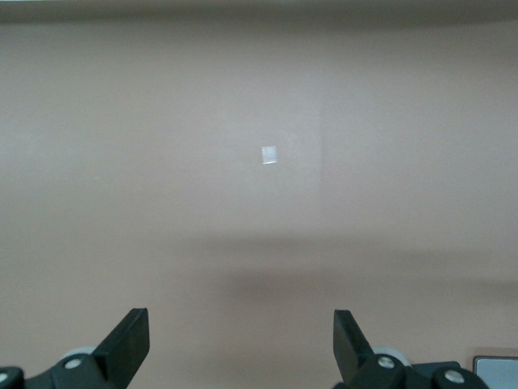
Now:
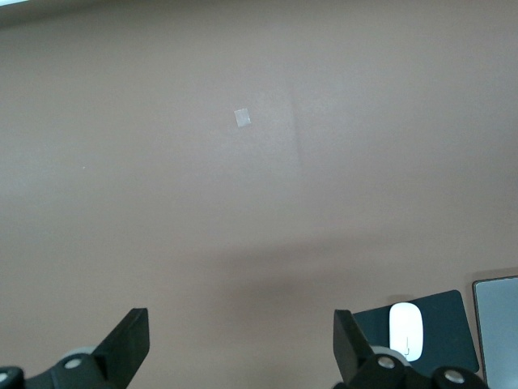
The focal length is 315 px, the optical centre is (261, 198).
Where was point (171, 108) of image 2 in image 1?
[197, 131]
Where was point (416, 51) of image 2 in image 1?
[454, 118]
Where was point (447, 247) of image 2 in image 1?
[453, 317]
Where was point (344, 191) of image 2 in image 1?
[359, 245]
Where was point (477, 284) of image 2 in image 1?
[478, 361]
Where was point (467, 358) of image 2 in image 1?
out of view
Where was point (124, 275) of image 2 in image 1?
[120, 292]
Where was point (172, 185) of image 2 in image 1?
[186, 210]
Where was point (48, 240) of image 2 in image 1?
[47, 244]
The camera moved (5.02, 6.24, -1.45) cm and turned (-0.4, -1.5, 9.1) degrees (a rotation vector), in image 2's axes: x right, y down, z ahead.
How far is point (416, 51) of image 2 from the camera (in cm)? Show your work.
Same point in image 1: (454, 118)
Lens distortion: small
Corrected for the turn = (454, 118) rotated by (0.4, 1.5, -9.1) degrees = (450, 84)
Parallax in x = 450 - 416 = 34 px
Pixels from centre = 450 - 261 = 189 px
Depth = (focal length · move right - pixels from centre · move ahead) / parallax = (315 · 5.02 - 189 · (-1.45)) / 34 = (1581.3 - (-274.05)) / 34 = 1855.35 / 34 = 54.6 cm
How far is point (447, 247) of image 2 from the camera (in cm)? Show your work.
Same point in image 1: (453, 317)
Lens distortion: small
Corrected for the turn = (453, 317) rotated by (0.4, 1.5, -9.1) degrees = (481, 284)
Parallax in y = 284 - 247 = 37 px
Pixels from centre = 284 - 198 = 86 px
Depth = (focal length · move down - pixels from centre · move ahead) / parallax = (315 · 6.24 - 86 · (-1.45)) / 37 = (1965.6 - (-124.7)) / 37 = 2090.3 / 37 = 56.5 cm
